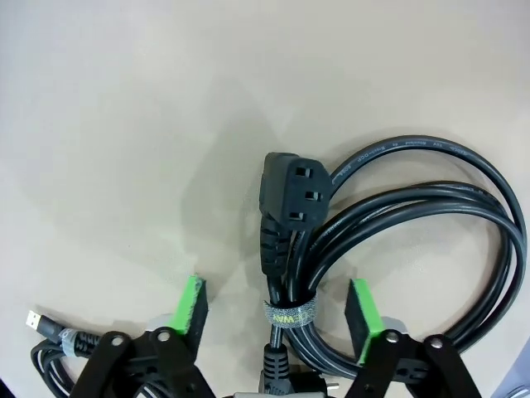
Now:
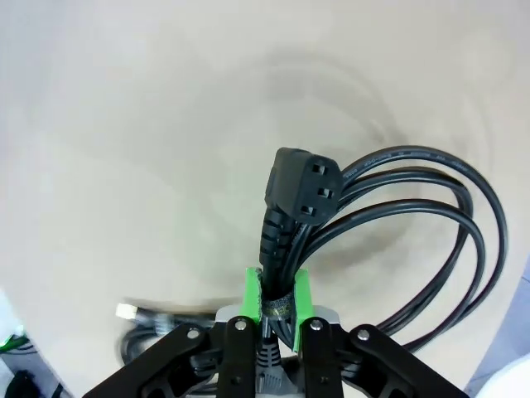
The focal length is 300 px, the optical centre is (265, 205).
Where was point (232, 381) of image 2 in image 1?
on the gripper
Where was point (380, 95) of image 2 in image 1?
[340, 28]
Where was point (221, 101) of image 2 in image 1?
[108, 49]
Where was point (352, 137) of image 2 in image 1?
[295, 90]
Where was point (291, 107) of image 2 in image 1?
[198, 48]
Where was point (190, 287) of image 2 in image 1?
[93, 301]
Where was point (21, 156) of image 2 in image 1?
out of view
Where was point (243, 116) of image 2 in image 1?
[134, 66]
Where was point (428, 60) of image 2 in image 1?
out of view
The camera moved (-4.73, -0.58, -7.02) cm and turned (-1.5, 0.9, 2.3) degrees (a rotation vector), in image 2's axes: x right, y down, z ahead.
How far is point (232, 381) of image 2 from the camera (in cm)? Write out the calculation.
Same point in image 1: it moves with the camera, so can't triangulate
Estimated depth: about 7.3 cm
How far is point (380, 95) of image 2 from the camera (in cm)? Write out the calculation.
Same point in image 1: (340, 28)
Lens distortion: too large to triangulate
Estimated depth: about 17.3 cm
